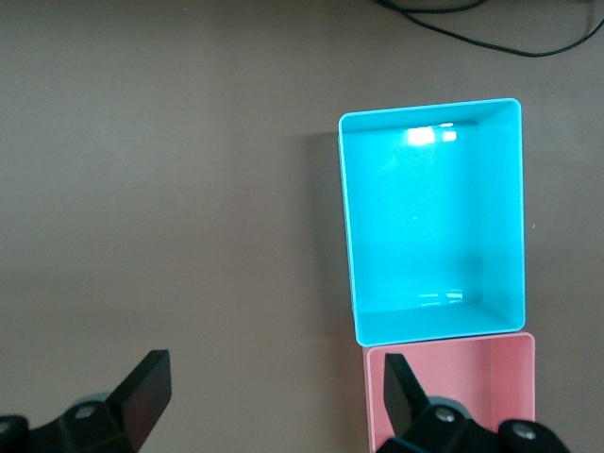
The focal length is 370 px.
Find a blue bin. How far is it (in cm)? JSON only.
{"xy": [432, 172], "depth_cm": 58.9}
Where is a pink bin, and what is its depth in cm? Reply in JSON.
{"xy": [485, 373], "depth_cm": 61.9}
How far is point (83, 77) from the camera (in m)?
0.567
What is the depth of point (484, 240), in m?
0.587
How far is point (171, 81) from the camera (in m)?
0.569
